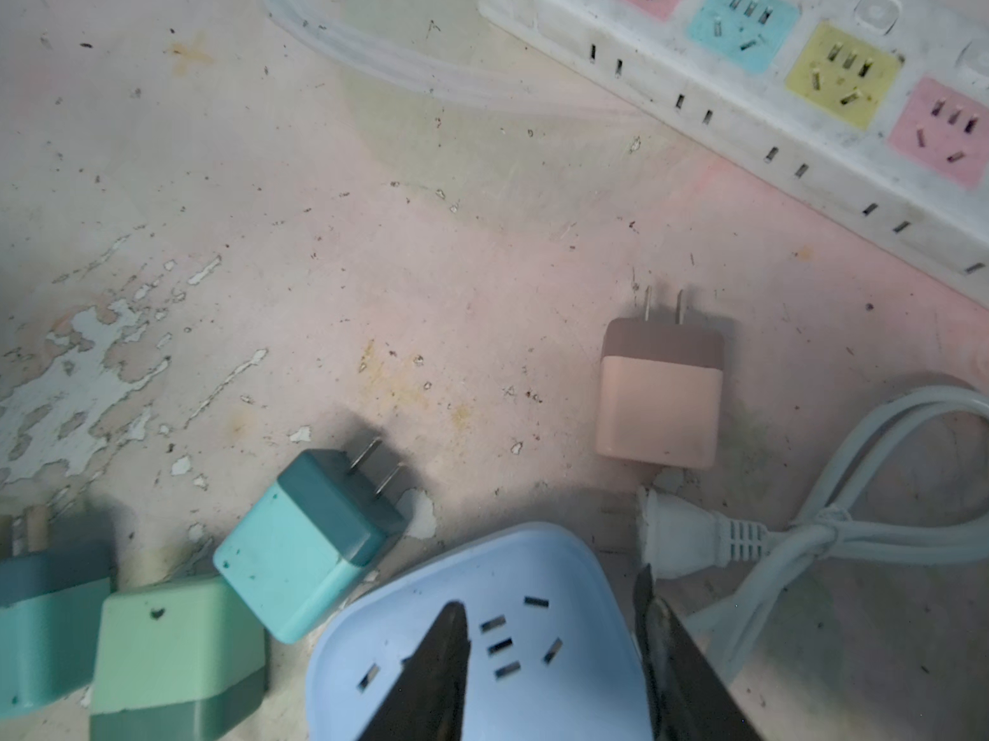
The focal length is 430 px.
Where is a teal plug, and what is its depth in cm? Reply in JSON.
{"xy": [317, 538], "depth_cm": 13.9}
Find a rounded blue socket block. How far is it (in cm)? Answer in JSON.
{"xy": [489, 573], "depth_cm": 15.7}
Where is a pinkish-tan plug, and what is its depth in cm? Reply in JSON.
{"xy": [658, 393], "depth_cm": 14.6}
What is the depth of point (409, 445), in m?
0.171
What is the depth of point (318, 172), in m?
0.198
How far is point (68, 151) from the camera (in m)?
0.205
